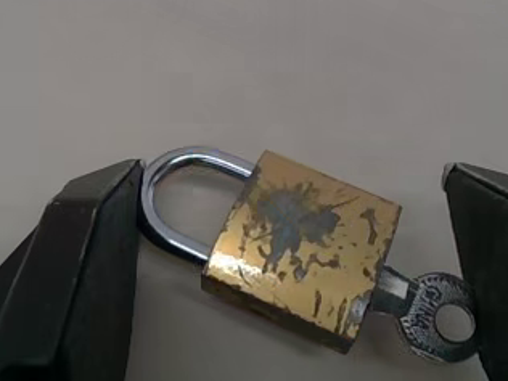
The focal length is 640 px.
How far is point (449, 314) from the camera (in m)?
0.10
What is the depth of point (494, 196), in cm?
8.6
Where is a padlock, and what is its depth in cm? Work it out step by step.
Pixel: (299, 253)
Opposite edges: (283, 324), (342, 182)
Size in pixels = √((342 − 283)² + (324 − 182)²) = 154 px
Physical size ≈ 2.4 cm
Depth = focal length × physical size ÷ size in pixels = 640 × 2.4 ÷ 154 = 10.0 cm
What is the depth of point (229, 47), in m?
0.13
